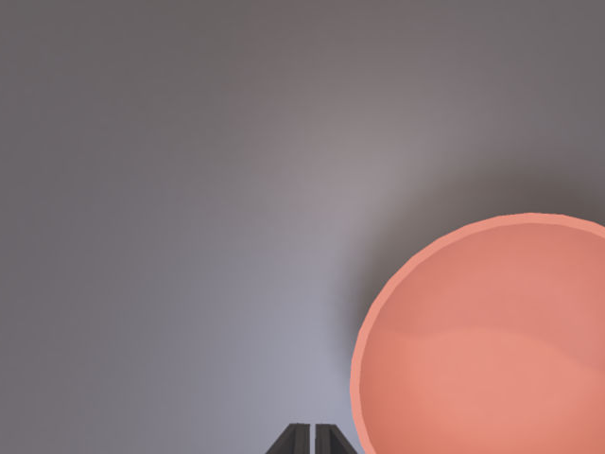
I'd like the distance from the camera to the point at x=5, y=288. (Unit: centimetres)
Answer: It's roughly 20.8 cm from the lens.
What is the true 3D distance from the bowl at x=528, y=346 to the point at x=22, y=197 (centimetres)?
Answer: ~19.2 cm
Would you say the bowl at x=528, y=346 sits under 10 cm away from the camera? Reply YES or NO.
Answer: NO
